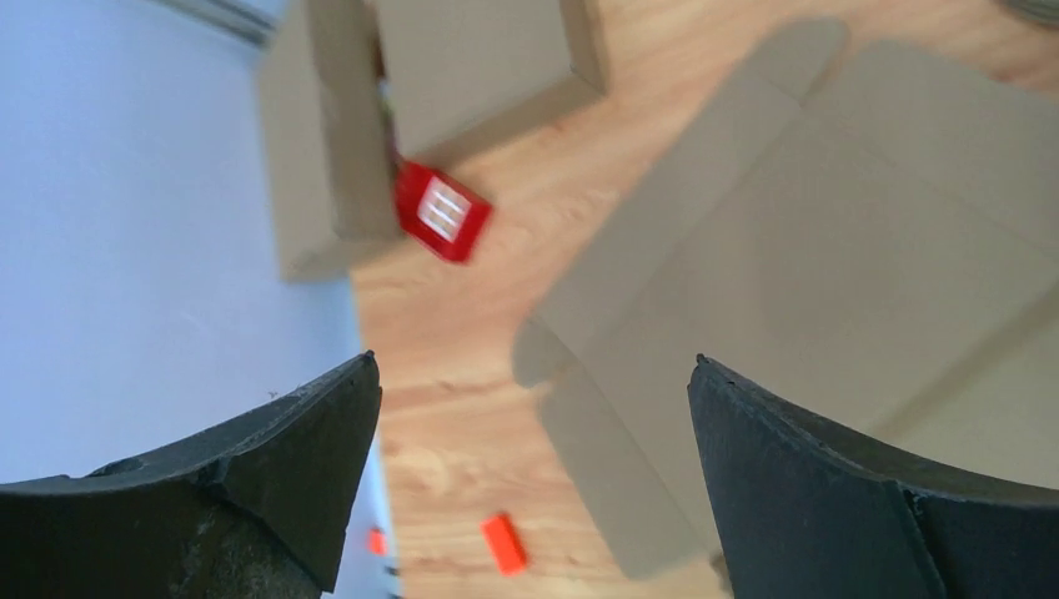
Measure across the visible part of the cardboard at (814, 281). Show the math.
Actual size: about 40.6 cm
Endpoints: (602, 532), (986, 80)
Size in pixels = sqrt((986 - 602)^2 + (532 - 80)^2) = 593 px
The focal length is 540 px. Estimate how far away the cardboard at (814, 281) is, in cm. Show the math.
Distance = focal length * actual size / size in pixels = 540 * 40.6 / 593 = 37.0 cm
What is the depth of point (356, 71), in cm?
52.2
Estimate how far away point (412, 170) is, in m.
0.524
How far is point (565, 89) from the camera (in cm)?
42.3
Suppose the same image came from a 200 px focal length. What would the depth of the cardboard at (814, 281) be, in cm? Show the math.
Distance = focal length * actual size / size in pixels = 200 * 40.6 / 593 = 13.7 cm
